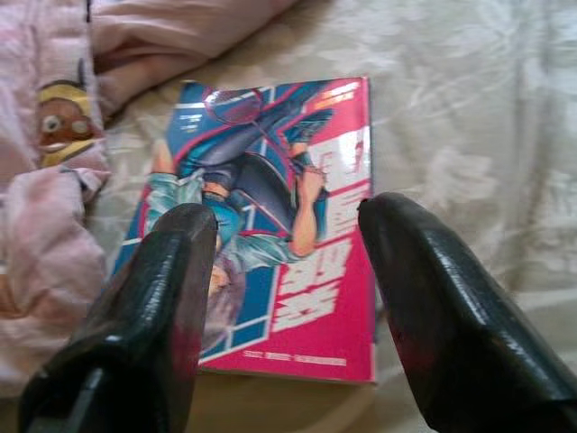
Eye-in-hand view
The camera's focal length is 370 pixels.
Q: How far into the scene is the glossy pink-and-blue comic book @ (271,234), counting from the camera? Use a full sentence.
A: The distance between the lens and the glossy pink-and-blue comic book @ (271,234) is 8.1 inches.
Q: How far from the camera would you say the surface at (279,317) is? Use a full sentence.
A: From the lens, the surface at (279,317) is about 7.1 inches away.
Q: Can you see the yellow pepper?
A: No.
